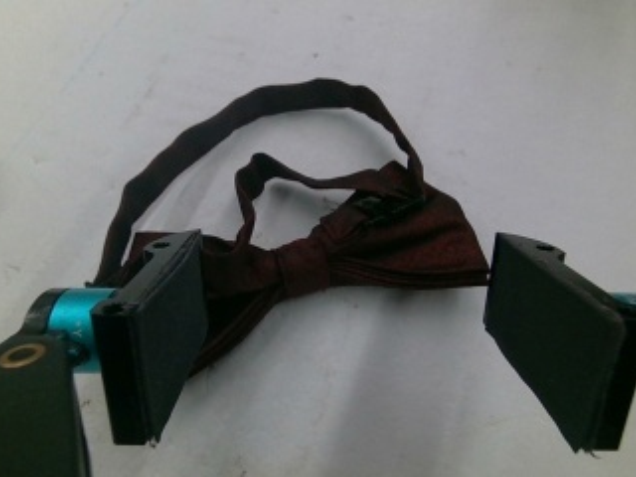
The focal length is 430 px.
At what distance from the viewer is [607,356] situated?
69 mm

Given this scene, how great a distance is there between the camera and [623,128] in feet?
0.624

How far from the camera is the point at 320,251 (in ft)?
0.467

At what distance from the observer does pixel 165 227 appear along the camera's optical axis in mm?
165

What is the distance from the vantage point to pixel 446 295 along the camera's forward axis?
0.508ft

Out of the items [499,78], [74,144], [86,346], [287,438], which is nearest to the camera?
[86,346]

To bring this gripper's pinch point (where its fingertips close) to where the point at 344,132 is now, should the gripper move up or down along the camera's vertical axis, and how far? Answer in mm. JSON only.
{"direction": "up", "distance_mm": 53}

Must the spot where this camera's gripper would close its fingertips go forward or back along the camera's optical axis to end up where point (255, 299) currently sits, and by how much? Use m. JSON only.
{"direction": "forward", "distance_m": 0.024}

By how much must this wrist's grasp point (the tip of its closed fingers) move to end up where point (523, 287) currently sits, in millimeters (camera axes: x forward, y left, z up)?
(-24, -36, -2)

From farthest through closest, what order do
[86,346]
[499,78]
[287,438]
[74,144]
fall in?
[499,78]
[74,144]
[287,438]
[86,346]

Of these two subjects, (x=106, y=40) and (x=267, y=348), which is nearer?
(x=267, y=348)

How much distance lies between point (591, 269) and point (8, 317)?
0.210 metres

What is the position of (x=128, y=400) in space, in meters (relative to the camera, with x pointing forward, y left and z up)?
(0.062, 0.028, -0.024)

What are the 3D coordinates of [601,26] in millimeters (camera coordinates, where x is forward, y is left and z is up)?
(219, -141, 106)

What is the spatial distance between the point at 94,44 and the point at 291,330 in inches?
6.79

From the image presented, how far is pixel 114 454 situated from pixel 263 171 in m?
0.108

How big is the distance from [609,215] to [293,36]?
0.160 m

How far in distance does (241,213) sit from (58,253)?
70 millimetres

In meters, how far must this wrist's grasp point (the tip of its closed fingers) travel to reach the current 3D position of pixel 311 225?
0.055

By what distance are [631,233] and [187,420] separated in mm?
174

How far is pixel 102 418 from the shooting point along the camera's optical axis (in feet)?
0.405

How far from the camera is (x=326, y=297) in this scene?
0.504 ft

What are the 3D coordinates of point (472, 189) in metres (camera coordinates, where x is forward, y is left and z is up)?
(0.175, -0.061, 0.019)

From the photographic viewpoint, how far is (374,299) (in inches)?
6.06

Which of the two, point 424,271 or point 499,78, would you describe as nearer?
point 424,271

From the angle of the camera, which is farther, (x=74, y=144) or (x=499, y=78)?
(x=499, y=78)

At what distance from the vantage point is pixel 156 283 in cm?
7.3
